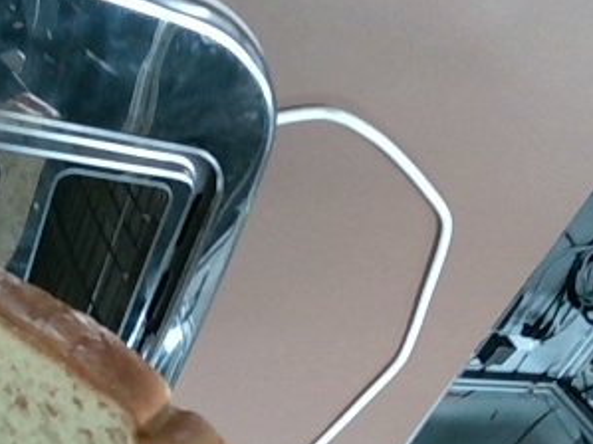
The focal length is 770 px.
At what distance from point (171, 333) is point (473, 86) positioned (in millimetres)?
318

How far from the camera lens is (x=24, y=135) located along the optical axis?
0.202 m

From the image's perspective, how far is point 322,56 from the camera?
1.480 feet

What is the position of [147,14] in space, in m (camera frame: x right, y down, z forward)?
(-0.039, -0.054, 0.202)

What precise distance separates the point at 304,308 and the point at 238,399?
0.310 ft

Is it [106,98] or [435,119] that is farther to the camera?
[435,119]

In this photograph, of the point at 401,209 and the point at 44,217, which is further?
the point at 401,209

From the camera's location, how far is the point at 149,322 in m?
0.262

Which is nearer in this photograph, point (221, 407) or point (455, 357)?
point (221, 407)

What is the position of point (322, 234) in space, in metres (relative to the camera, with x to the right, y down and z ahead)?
(0.017, 0.009, 0.530)

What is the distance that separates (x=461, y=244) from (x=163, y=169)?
1.337 feet

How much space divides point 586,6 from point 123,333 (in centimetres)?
39.5

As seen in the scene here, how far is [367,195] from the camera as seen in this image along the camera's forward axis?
20.72 inches

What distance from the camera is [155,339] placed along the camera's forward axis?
0.874ft

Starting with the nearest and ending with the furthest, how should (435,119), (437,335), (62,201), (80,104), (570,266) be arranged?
(80,104)
(62,201)
(435,119)
(437,335)
(570,266)

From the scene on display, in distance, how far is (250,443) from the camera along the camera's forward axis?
630 mm

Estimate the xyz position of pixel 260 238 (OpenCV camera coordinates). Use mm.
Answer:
(-24, 12, 507)

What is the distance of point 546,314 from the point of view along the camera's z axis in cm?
194.6

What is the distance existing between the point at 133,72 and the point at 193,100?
0.78 inches

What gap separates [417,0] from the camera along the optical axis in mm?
459

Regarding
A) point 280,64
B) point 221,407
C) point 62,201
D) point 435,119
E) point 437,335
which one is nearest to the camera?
point 62,201

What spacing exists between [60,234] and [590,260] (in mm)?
1797

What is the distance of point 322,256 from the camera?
1.775ft
